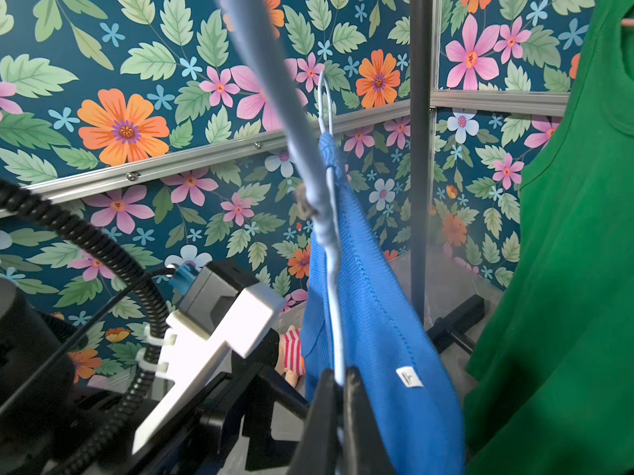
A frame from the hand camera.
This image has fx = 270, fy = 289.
In camera coordinates, point (x=250, y=86) has a depth of 0.49 metres.
Of point (x=296, y=280) and point (x=554, y=57), the camera is closer to point (x=554, y=57).
In this photo, of point (x=219, y=337) and point (x=296, y=281), the one closer to the camera is point (x=219, y=337).
The scene depth at point (x=229, y=304) is 0.14 metres.
